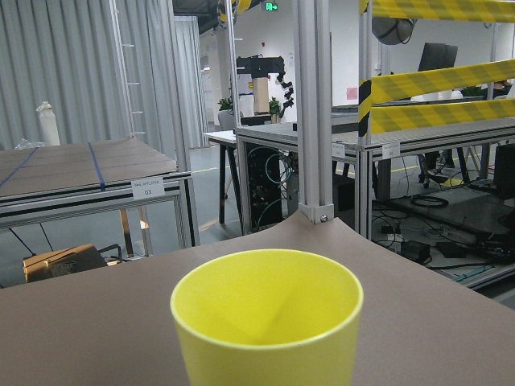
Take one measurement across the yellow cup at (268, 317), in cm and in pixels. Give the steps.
Real span ≈ 7.2 cm
Opposite edges: (173, 317), (360, 317)
Apparent span = 360 − 173 = 187 px
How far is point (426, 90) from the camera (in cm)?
134.7
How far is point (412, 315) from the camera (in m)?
0.293
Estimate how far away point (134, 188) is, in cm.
96.1
